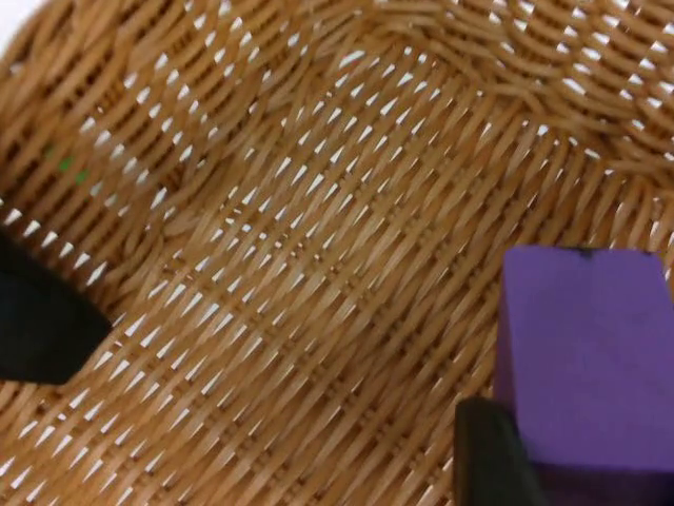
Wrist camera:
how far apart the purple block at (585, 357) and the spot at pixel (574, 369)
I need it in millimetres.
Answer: 3 millimetres.
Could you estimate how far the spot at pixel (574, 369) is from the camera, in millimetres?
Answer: 106 millimetres.
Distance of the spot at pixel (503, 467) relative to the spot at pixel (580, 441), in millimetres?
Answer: 17 millimetres.
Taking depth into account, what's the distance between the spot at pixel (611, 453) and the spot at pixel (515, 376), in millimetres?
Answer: 18 millimetres.
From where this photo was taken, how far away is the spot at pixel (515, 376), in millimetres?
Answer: 106 millimetres.
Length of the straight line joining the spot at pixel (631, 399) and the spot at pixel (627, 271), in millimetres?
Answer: 28 millimetres.
